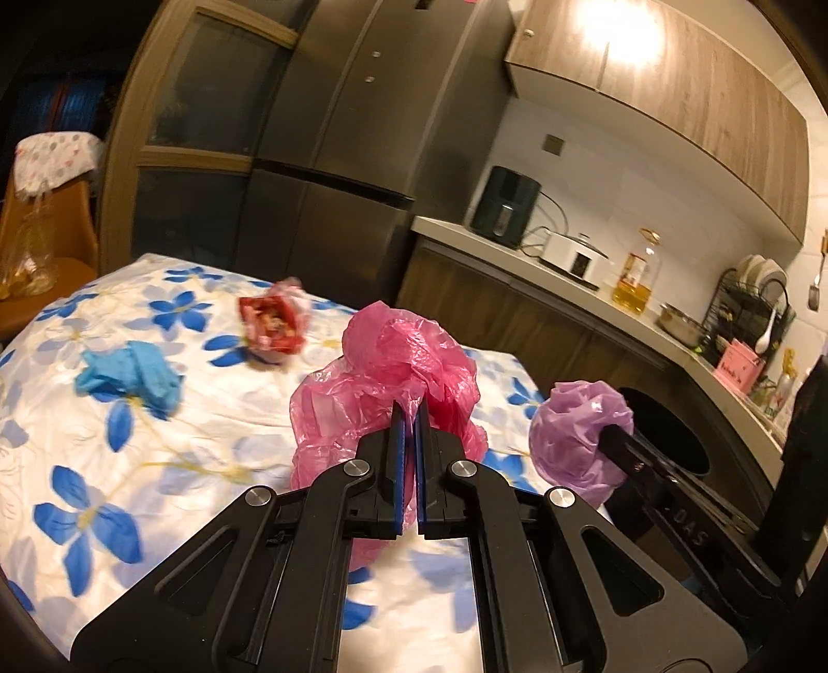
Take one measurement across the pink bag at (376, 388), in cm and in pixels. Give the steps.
Real size ≈ 8.7 cm
Edges: (289, 402), (475, 373)
Size in pixels = sqrt((475 - 289)^2 + (402 - 373)^2) = 188 px
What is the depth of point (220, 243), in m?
1.150
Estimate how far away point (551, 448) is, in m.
0.173
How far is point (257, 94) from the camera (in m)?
0.921
